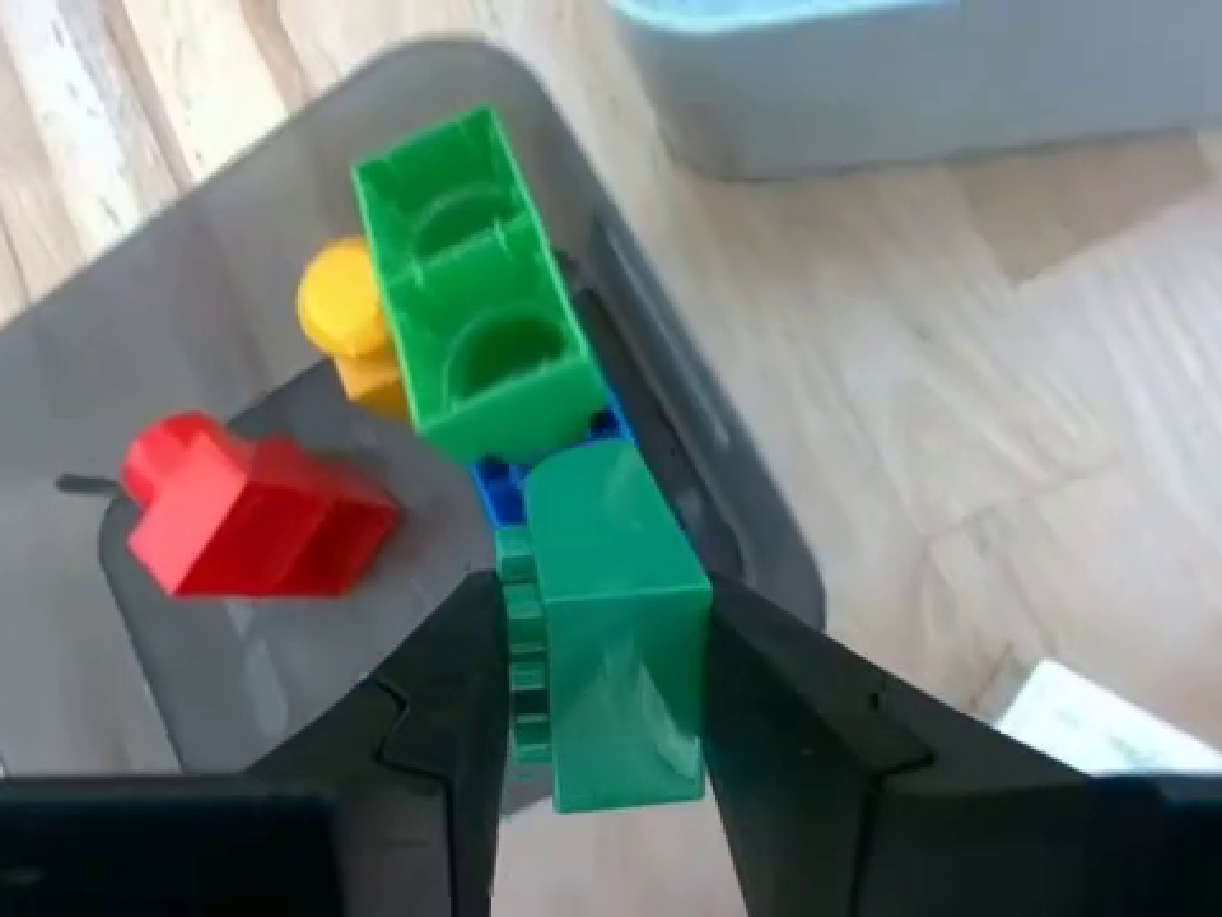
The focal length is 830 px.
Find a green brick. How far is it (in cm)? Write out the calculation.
Position in the image: (622, 576)
Endpoints: (546, 631), (705, 615)
Size in the image = sqrt((705 - 546)**2 + (631 - 615)**2) = 160 px
True size ~ 1.8 cm
Depth = focal length * true size / size in the image = 830 * 1.8 / 160 = 9.3 cm
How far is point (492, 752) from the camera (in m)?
0.080
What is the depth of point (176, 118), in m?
0.264
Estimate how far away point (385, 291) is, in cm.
14.7
